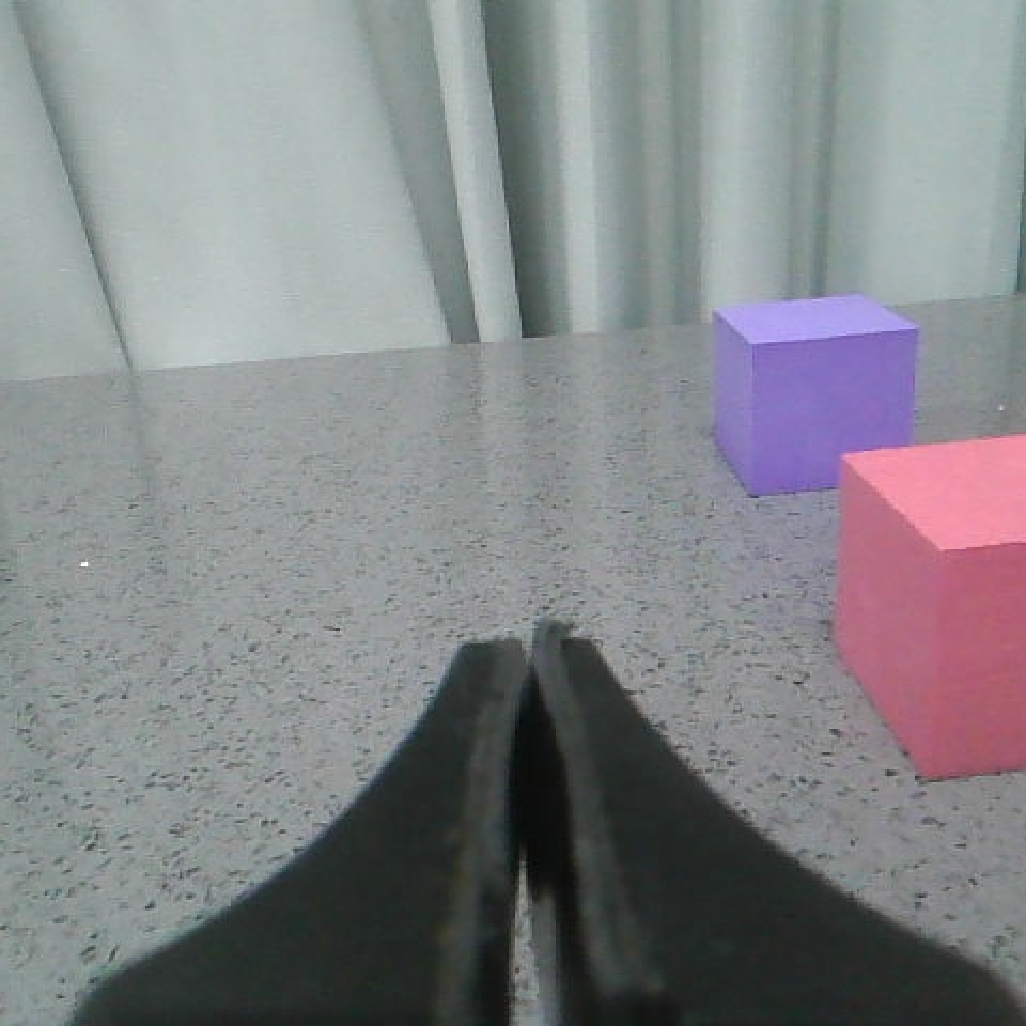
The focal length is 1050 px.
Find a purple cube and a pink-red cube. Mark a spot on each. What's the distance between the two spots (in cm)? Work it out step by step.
Purple cube: pixel (813, 372), depth ≈ 37.9 cm
Pink-red cube: pixel (1022, 582), depth ≈ 22.3 cm
Gap in the image plane ≈ 5.8 cm
Depth gap = 37.9 - 22.3 = 15.6 cm
Total distance = sqrt(gap in the image plane^2 + depth gap^2) = sqrt(5.8^2 + 15.6^2) = 16.6 cm
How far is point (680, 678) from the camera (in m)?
0.287
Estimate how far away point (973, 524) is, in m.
0.229
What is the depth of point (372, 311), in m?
0.637
